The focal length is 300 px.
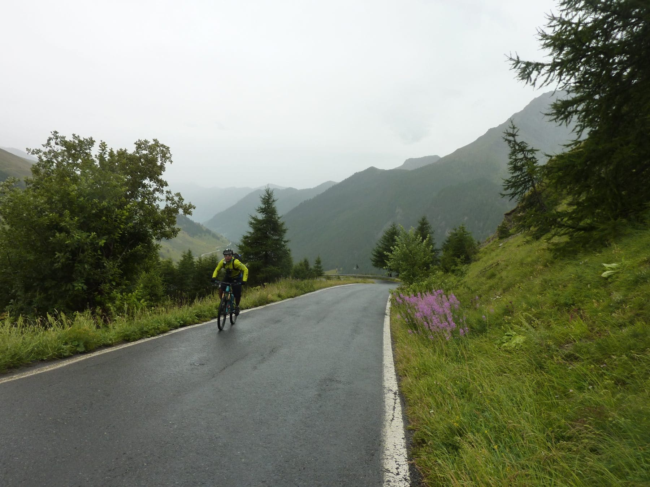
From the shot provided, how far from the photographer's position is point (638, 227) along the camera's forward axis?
574 centimetres

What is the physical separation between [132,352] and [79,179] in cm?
872

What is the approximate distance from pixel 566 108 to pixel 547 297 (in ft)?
14.7

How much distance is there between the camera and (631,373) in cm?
295

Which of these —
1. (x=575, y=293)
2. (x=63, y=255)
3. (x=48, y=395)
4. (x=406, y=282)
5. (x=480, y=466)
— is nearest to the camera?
(x=480, y=466)

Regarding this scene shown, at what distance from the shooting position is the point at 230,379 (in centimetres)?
464

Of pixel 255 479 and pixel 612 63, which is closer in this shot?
pixel 255 479

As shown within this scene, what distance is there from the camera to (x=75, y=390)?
13.1 ft

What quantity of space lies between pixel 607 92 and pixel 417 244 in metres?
10.6

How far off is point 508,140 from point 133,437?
3081cm

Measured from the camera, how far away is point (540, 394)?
3330 mm

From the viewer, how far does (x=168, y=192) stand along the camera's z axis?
61.0ft

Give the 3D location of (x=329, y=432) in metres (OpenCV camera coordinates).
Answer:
(0.05, 2.08, 3.33)

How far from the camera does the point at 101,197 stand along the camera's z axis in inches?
443

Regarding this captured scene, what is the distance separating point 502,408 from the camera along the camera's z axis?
324 centimetres

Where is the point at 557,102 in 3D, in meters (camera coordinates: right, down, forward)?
(5.42, -3.28, 7.07)

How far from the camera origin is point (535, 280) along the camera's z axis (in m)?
7.30

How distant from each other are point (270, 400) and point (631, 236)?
7.12m

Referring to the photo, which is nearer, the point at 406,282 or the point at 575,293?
the point at 575,293

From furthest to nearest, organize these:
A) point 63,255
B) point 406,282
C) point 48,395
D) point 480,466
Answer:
point 406,282
point 63,255
point 48,395
point 480,466

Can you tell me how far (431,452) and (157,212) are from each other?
17440mm

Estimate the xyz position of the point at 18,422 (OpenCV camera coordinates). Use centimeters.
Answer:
(-322, 188, 318)

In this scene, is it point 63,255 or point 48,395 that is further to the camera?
point 63,255
